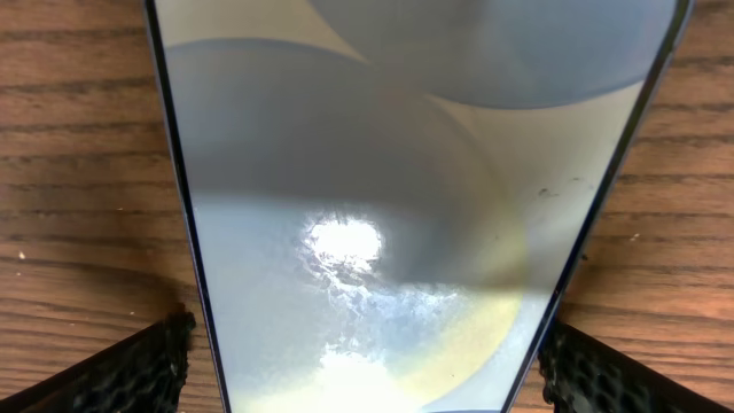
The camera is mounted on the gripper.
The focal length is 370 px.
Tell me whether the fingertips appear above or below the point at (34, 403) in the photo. Above.
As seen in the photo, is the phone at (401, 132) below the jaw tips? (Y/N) N.
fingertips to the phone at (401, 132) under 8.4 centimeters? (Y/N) Y.
